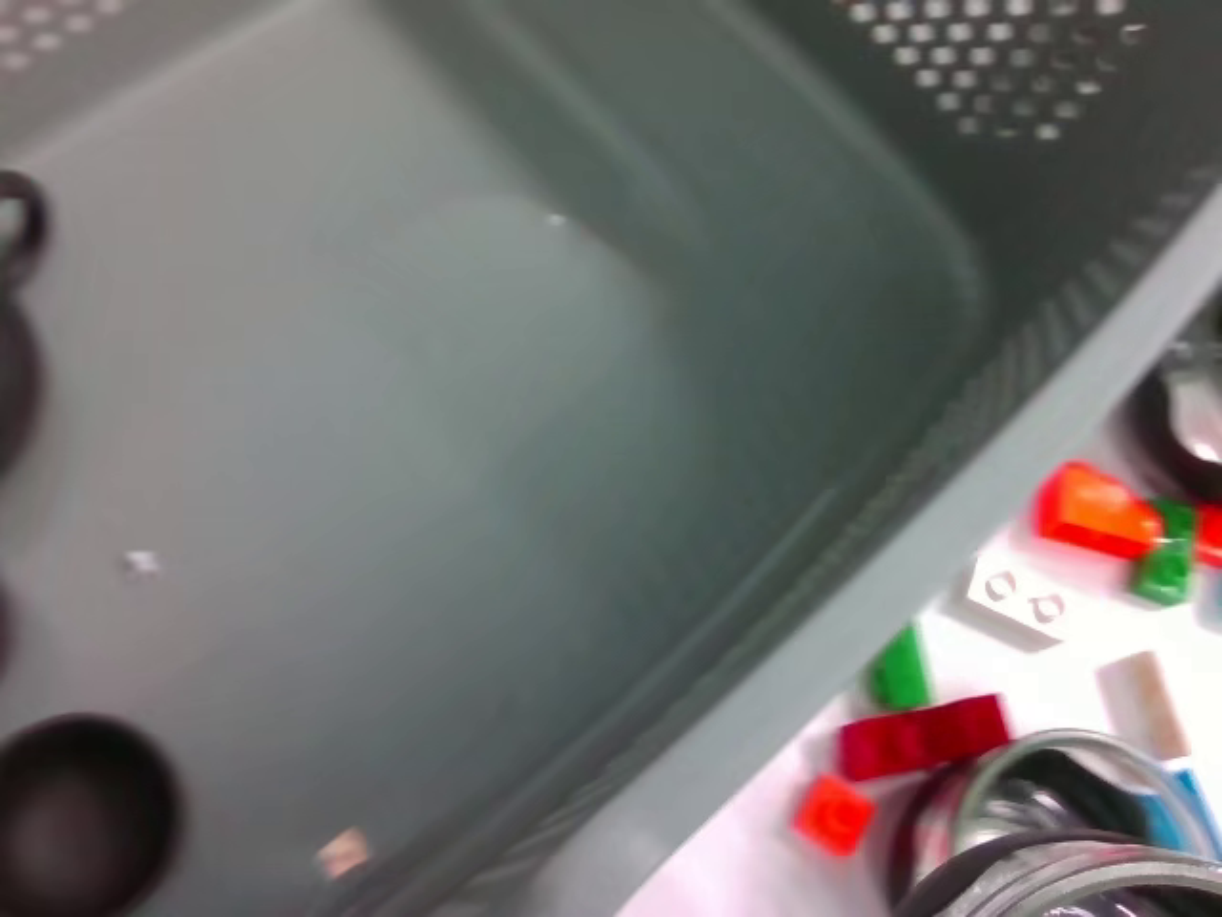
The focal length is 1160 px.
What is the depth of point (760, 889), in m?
0.314
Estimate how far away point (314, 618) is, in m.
0.314
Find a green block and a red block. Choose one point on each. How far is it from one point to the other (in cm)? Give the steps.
Green block: pixel (898, 673), depth: about 33.2 cm
Red block: pixel (833, 816), depth: about 31.6 cm
Difference across the image: about 4.2 cm
Depth difference = 33.2 - 31.6 = 1.6 cm
Distance = sqrt(difference across the image^2 + depth difference^2) = sqrt(4.2^2 + 1.6^2) = 4.5 cm
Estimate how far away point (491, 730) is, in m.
0.312
